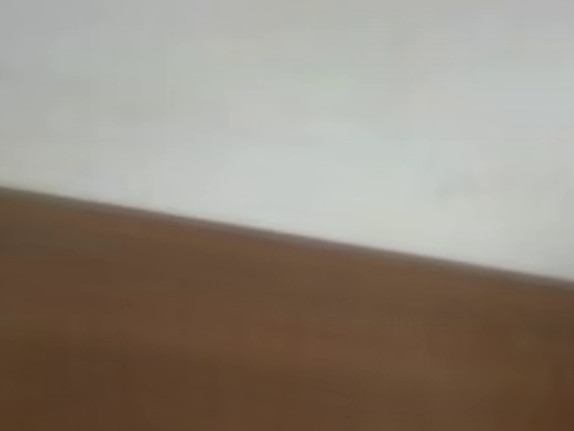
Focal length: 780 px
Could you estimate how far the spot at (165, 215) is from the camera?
Roughly 29.4 in from the viewpoint.
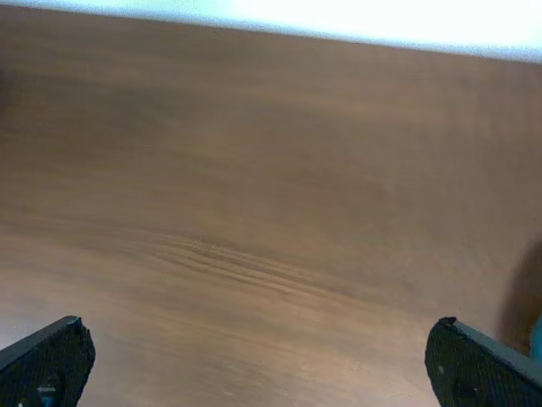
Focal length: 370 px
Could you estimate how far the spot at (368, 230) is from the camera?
Roughly 19.4 in from the viewpoint.
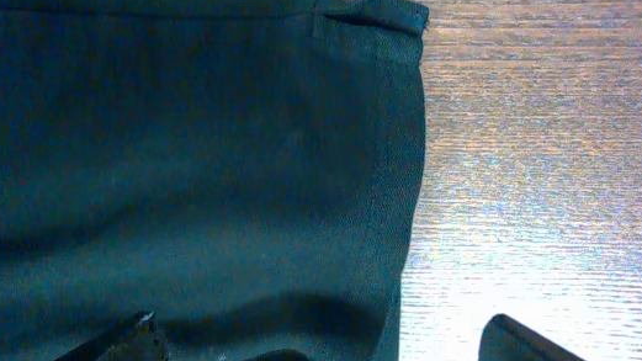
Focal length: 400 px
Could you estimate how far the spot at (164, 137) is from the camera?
Roughly 6.5 in from the viewpoint.
